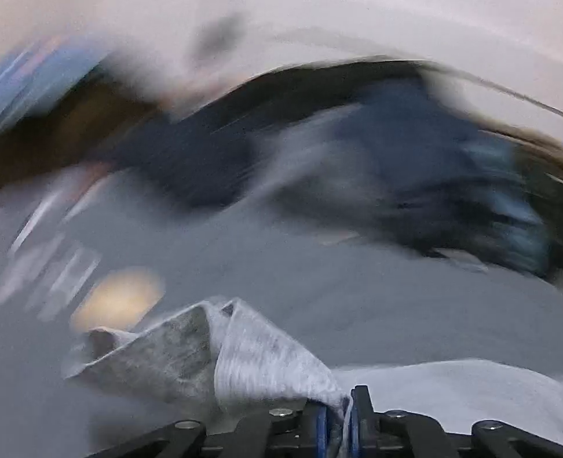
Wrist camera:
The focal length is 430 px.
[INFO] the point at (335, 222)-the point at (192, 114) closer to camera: The point at (335, 222).
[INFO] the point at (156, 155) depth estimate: 55.8cm.
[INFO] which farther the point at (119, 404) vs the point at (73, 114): The point at (73, 114).
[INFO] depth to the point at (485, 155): 56.1cm.
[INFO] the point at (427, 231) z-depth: 53.2cm.
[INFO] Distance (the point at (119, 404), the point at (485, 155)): 54.6cm.
